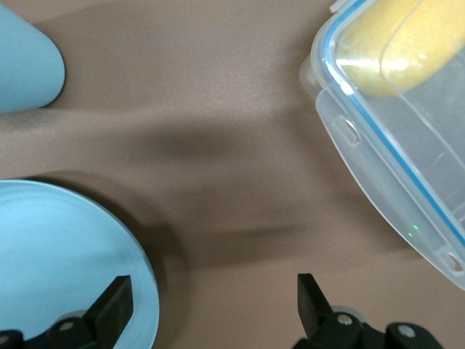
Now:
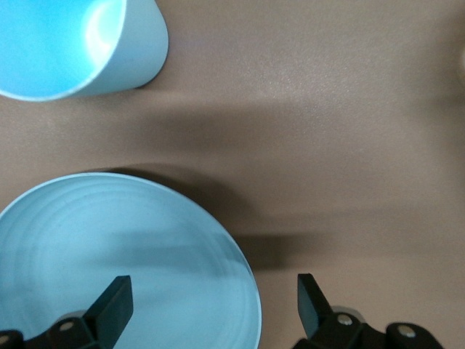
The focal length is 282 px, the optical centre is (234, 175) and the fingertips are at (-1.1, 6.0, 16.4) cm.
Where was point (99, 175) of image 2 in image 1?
[18, 182]
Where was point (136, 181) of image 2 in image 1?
[52, 188]
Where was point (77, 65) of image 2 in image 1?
out of view
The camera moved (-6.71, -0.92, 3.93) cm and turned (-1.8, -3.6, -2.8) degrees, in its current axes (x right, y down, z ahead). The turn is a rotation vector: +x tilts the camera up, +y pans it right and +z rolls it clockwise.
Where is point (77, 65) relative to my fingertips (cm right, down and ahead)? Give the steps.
In image 1: out of view, so can't triangulate
Depth by eye ≈ 16.6 cm
Right of the camera = (x - centre x) · depth / focal length = (77 - 234) · 16.6 / 282 = -9.2 cm
Down from the camera = (y - centre y) · depth / focal length = (65 - 175) · 16.6 / 282 = -6.5 cm
Offset = (right, down, depth) - fingertips = (-9.2, -6.5, 16.6) - (-1.1, 6.0, 16.4) = (-8.1, -12.5, 0.2) cm
Between the fingers? no
